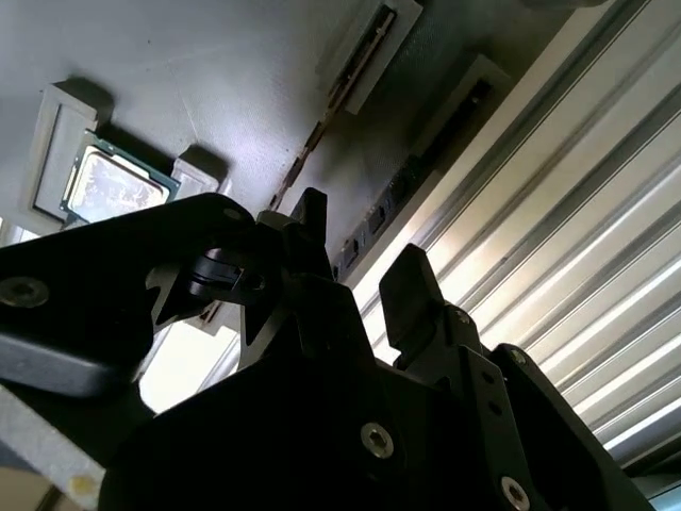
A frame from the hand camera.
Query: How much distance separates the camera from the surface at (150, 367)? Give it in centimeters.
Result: Its depth is about 23.4 cm.
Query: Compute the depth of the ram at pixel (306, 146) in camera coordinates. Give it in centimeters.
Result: 15.9 cm.
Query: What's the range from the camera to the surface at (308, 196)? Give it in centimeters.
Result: I'd estimate 13.8 cm.
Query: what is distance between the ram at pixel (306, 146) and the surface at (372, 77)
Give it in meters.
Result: 0.040 m
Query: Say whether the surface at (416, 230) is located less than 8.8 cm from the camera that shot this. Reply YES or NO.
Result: NO
